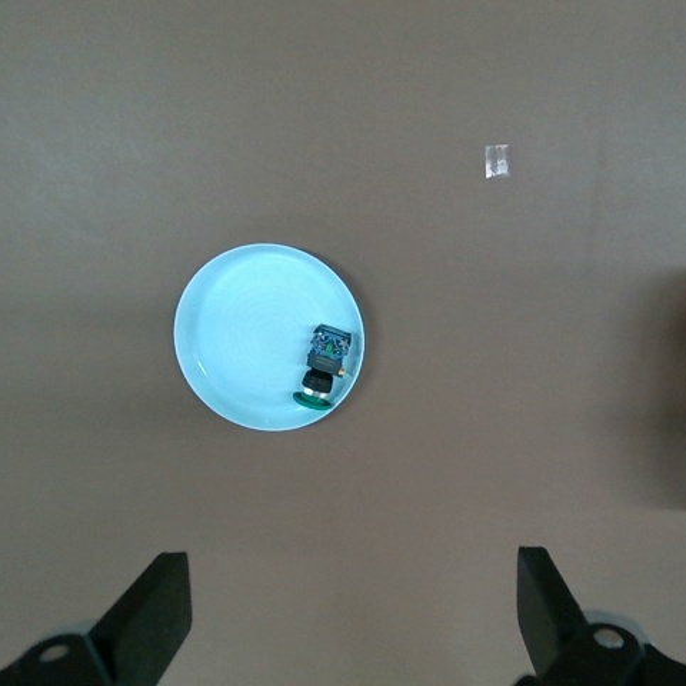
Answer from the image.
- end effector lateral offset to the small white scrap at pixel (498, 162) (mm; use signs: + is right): 108
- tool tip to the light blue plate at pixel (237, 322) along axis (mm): 388
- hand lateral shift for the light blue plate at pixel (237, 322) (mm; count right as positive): -142
